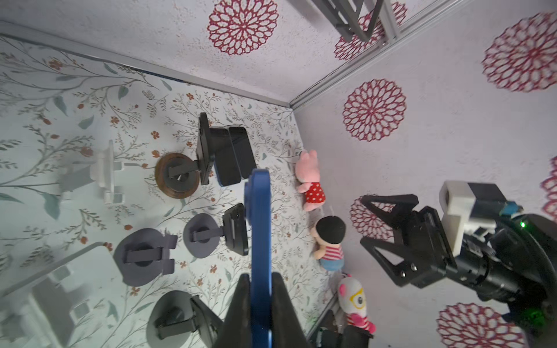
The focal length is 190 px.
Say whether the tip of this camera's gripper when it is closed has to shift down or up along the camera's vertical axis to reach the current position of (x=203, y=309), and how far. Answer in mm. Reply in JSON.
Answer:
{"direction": "down", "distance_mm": 125}

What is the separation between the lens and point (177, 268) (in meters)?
0.371

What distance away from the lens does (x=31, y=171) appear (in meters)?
0.273

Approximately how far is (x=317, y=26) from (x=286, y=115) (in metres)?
0.328

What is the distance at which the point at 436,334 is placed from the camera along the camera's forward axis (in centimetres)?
65.8

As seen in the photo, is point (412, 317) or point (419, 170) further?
point (412, 317)

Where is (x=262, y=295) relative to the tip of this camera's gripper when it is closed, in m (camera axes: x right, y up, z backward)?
(0.001, 0.007, 0.020)

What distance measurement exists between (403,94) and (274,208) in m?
0.563

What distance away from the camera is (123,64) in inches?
16.07

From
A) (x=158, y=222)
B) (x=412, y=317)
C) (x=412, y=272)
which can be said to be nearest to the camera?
(x=412, y=272)

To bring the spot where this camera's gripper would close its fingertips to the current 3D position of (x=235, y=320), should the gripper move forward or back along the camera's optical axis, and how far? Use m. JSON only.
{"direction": "back", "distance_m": 0.030}

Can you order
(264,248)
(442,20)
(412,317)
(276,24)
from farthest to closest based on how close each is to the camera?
(412,317) → (442,20) → (276,24) → (264,248)

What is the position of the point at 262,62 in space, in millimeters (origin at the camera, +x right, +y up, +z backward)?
(1, 318, -603)

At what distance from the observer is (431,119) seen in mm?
615

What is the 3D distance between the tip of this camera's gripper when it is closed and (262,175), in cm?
5.1

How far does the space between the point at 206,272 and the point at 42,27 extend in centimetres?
50.8

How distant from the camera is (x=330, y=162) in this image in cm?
84.2

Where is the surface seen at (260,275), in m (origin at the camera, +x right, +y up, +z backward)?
(-0.001, -0.037, -0.075)

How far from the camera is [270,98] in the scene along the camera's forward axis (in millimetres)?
801

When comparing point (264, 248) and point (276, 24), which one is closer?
point (264, 248)

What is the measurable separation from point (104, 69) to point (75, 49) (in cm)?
5.1

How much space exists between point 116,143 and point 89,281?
21.1 centimetres

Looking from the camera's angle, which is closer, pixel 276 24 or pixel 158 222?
pixel 158 222

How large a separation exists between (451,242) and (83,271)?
0.508m

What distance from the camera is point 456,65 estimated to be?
0.568 metres

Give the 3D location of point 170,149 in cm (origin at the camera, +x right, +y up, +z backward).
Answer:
(-19.9, 4.7, -42.3)

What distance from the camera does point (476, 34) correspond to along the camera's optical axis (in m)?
0.538
